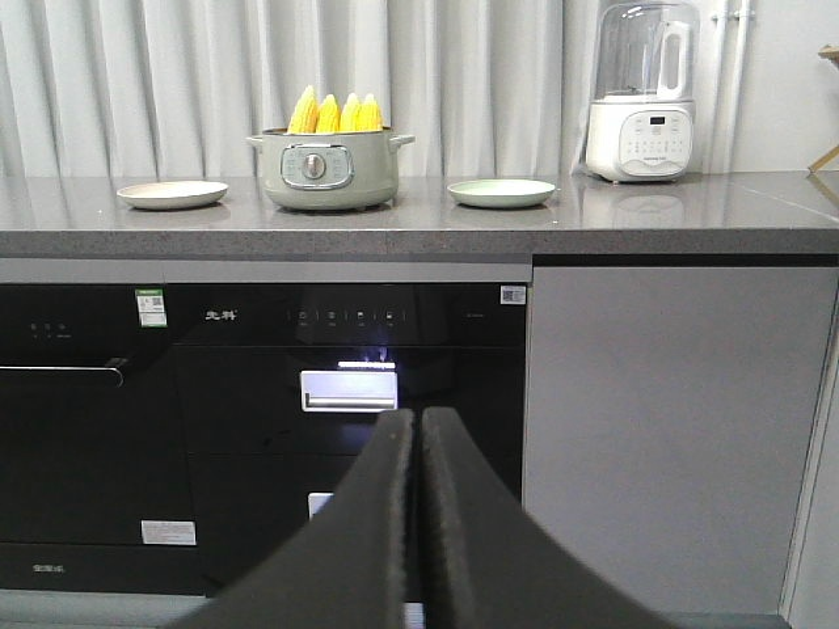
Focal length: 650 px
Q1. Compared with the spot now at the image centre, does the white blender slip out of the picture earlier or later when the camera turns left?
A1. earlier

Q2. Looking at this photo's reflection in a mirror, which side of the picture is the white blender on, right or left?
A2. left

